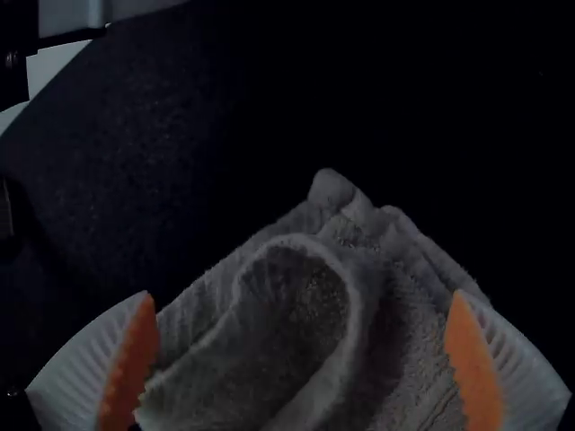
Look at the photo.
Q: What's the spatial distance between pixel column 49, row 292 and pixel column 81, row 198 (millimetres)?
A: Approx. 64 millimeters
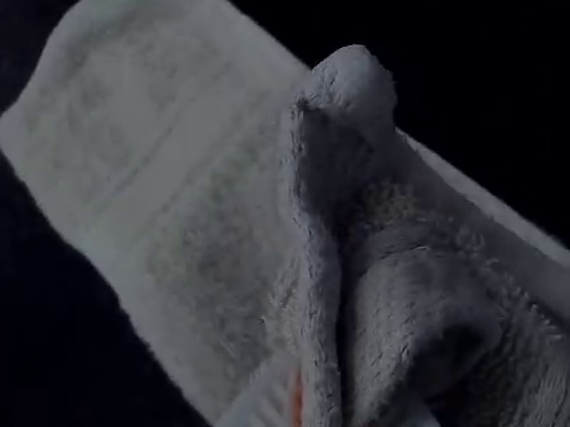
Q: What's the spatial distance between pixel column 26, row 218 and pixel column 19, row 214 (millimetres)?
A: Approx. 5 millimeters
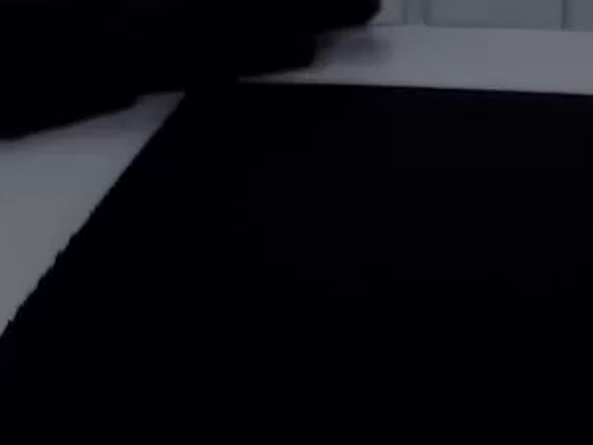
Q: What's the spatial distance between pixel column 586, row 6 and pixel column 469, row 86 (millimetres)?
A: Approx. 2597 millimeters
